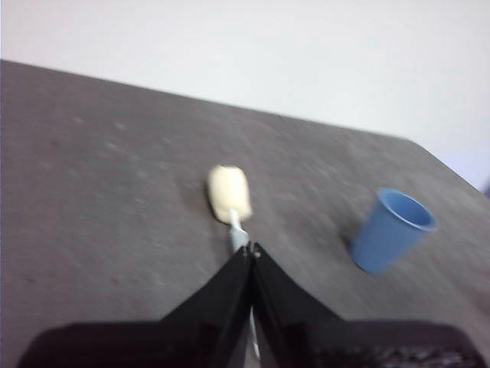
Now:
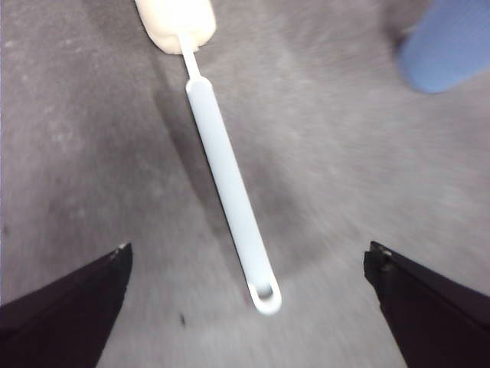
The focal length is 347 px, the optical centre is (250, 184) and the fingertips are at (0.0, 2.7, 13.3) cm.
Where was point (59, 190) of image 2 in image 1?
[151, 269]
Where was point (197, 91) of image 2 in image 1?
[240, 235]
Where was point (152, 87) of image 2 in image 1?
[209, 234]
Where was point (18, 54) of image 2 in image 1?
[143, 206]
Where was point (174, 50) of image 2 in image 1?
[226, 219]
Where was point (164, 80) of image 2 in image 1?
[216, 233]
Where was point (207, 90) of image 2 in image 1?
[245, 236]
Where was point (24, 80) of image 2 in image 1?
[144, 218]
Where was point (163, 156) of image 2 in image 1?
[210, 266]
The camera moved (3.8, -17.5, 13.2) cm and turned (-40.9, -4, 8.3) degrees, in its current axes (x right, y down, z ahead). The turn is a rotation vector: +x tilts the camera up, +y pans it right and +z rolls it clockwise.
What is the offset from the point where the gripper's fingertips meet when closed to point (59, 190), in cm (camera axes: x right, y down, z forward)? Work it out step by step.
In image 1: (151, 269)
Lens distortion: small
Corrected for the turn = (151, 269) rotated by (40.9, 4, -8.3) degrees = (166, 21)
Parallax in y = 21 - 190 = -169 px
Pixels from centre = 21 - 184 = -163 px
Depth = (focal length * move down - pixels from centre * move ahead) / parallax = (347 * (-17.5) - (-163) * 13.2) / (-169) = (-6072.5 - (-2151.6)) / (-169) = -3920.9 / (-169) = 23.2 cm
Right of the camera = (x - centre x) * depth / focal length = (59 - 250) * 23.2 / 347 = -12.8 cm
Down from the camera = (y - centre y) * depth / focal length = (190 - 184) * 23.2 / 347 = 0.4 cm
Offset = (right, down, depth) - fingertips = (-12.8, 0.4, 23.2) - (0.0, 2.7, 13.3) = (-12.8, -2.3, 9.9) cm
Would the fingertips close on that exact spot? no
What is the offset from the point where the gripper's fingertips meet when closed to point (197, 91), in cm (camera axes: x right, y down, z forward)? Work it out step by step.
In image 1: (240, 235)
Lens distortion: small
Corrected for the turn = (240, 235) rotated by (40.9, 4, -8.3) degrees = (254, -37)
Parallax in y = -37 - 91 = -128 px
Pixels from centre = -37 - 184 = -221 px
Depth = (focal length * move down - pixels from centre * move ahead) / parallax = (347 * (-17.5) - (-221) * 13.2) / (-128) = (-6072.5 - (-2917.2)) / (-128) = -3155.3 / (-128) = 24.7 cm
Right of the camera = (x - centre x) * depth / focal length = (197 - 250) * 24.7 / 347 = -3.8 cm
Down from the camera = (y - centre y) * depth / focal length = (91 - 184) * 24.7 / 347 = -6.6 cm
Offset = (right, down, depth) - fingertips = (-3.8, -6.6, 24.7) - (0.0, 2.7, 13.3) = (-3.8, -9.3, 11.4) cm
Would the fingertips close on that exact spot? no
